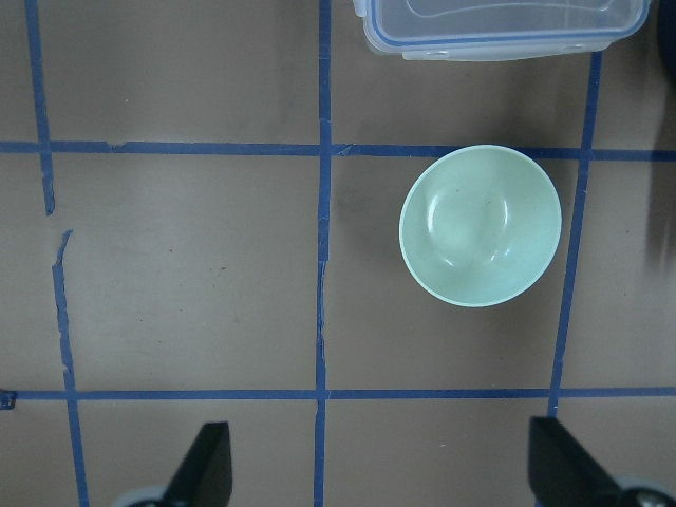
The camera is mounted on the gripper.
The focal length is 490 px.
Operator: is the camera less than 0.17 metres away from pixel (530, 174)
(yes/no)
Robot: No
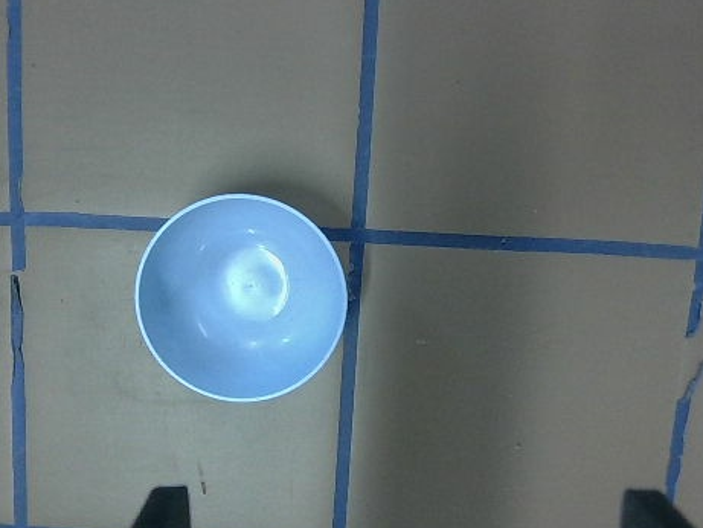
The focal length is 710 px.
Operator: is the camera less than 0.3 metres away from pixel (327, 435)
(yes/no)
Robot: No
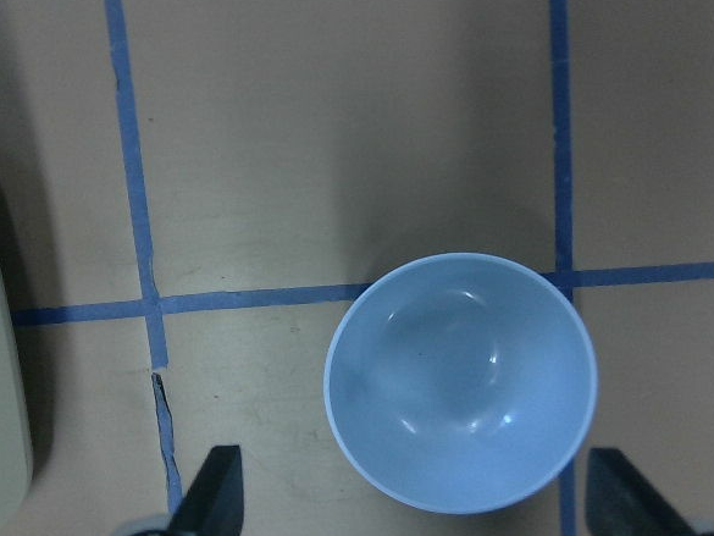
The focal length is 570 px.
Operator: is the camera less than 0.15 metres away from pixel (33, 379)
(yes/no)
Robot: No
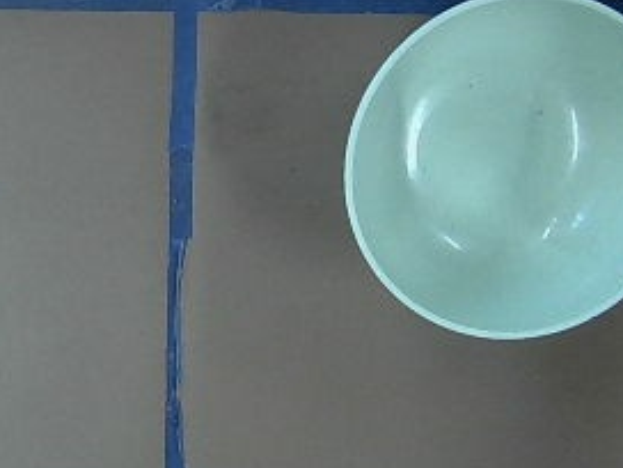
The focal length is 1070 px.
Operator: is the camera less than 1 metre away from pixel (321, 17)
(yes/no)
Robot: Yes
